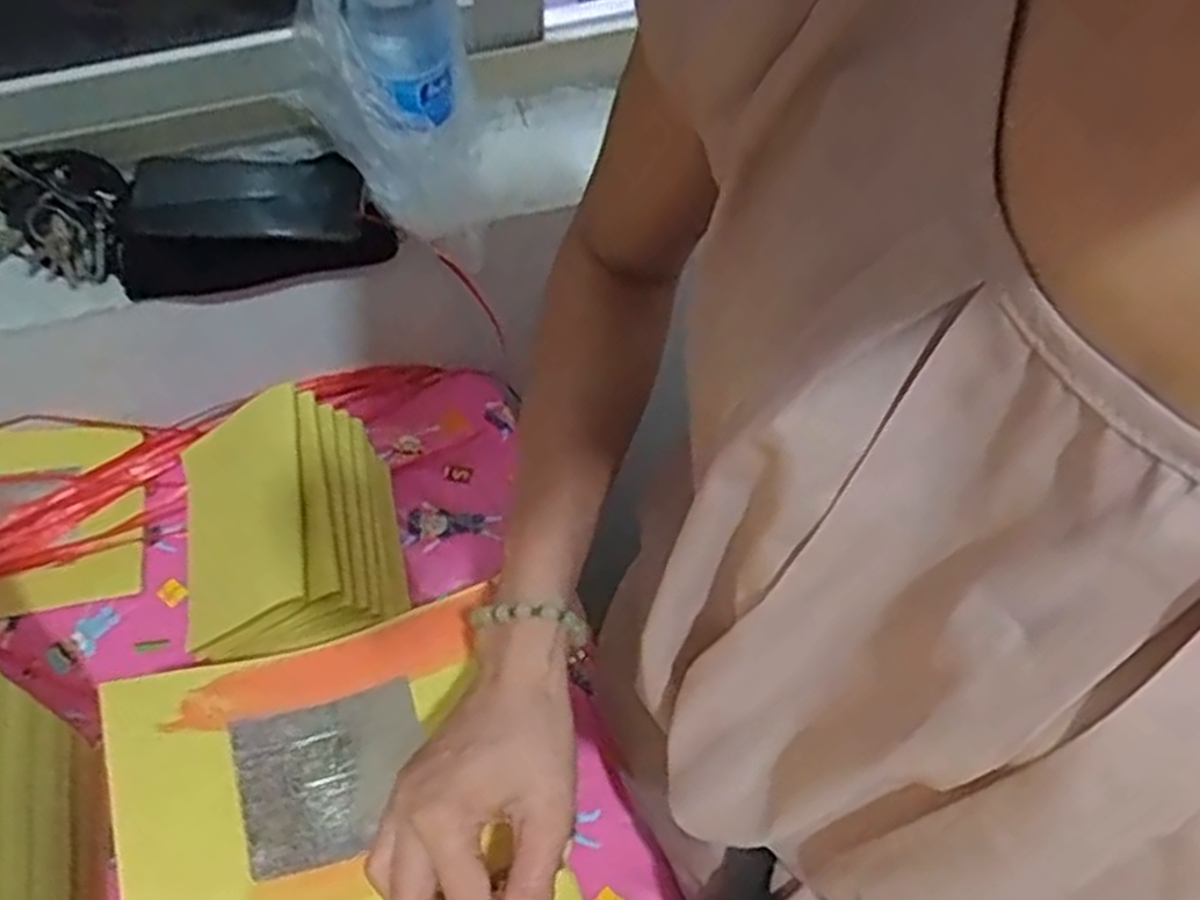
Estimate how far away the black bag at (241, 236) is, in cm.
70.7
